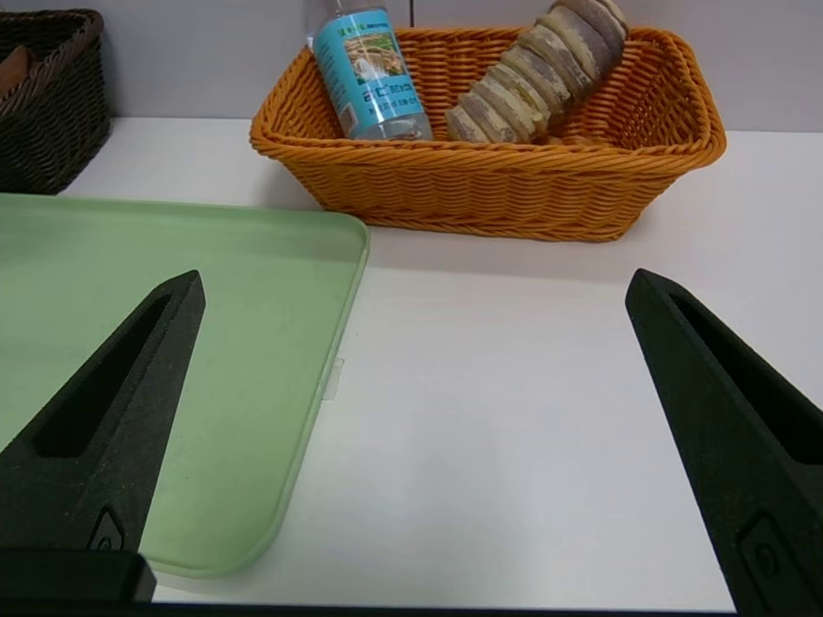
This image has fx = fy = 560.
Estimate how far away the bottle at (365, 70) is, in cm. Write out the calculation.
Physical span ≈ 6.0 cm
Opposite edges: (326, 86), (402, 57)
Apparent span = √((402 − 326)² + (86 − 57)²) = 81 px
Distance from the camera = focal length × physical span ÷ apparent span = 560 × 6.0 ÷ 81 = 41.5 cm
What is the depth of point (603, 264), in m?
0.39
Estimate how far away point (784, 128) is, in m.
0.47
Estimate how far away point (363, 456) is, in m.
0.29
